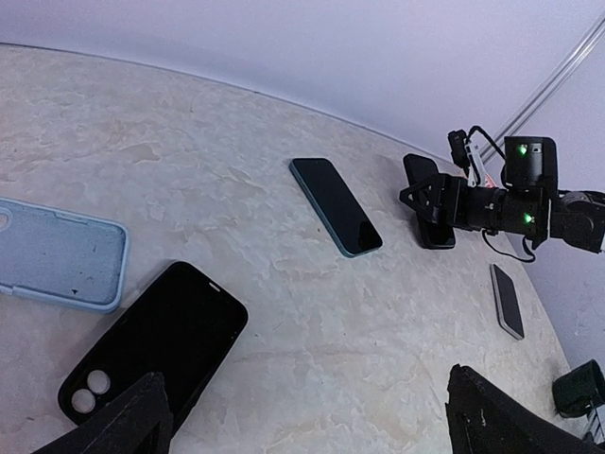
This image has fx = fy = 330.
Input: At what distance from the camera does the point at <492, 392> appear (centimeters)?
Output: 7.1
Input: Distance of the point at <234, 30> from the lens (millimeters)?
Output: 436
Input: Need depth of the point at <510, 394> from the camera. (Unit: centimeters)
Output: 36.6
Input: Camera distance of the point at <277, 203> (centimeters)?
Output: 36.8
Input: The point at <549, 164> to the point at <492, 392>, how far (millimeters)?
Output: 361
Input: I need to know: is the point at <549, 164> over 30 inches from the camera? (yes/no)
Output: No.
